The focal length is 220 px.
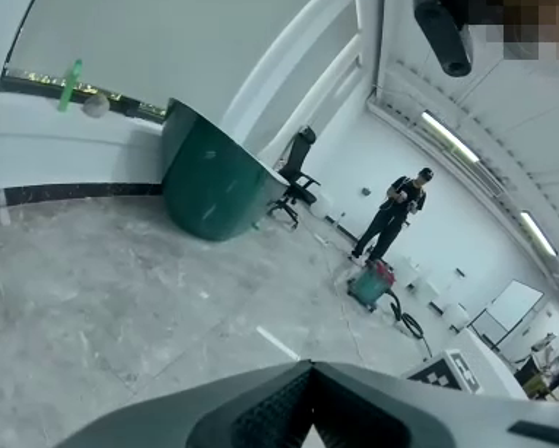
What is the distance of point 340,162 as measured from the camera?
4.71 meters

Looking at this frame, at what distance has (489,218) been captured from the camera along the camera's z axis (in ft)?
11.84

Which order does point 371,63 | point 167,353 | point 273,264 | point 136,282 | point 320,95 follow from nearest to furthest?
point 167,353 < point 136,282 < point 273,264 < point 320,95 < point 371,63

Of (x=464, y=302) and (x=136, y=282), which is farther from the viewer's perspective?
(x=464, y=302)

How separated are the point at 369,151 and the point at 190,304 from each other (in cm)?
465.0

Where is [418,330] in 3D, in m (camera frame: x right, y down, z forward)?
(1.779, 1.357, 2.293)

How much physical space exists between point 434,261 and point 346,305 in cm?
369.3

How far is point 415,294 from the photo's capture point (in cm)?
410.6

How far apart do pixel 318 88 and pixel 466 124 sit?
7.596 ft

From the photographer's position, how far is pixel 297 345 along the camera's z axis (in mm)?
1079

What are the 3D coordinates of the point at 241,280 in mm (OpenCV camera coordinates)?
(-237, 345, 1323)

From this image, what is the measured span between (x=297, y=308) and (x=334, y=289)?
74.8 cm

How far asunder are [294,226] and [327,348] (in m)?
1.90

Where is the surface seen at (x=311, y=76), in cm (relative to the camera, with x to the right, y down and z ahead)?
(33.7, -177.9, 242.9)

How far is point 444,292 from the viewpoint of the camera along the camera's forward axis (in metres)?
4.15

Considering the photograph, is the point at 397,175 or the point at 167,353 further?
the point at 397,175

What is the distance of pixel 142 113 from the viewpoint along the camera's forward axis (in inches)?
52.27

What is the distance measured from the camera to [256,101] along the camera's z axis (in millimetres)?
1885

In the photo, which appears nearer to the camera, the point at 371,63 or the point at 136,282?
the point at 136,282

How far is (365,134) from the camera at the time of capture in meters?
4.45

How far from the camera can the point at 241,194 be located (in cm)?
126.1

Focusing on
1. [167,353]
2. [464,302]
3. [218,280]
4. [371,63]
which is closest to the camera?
[167,353]

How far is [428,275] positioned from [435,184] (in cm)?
206.1
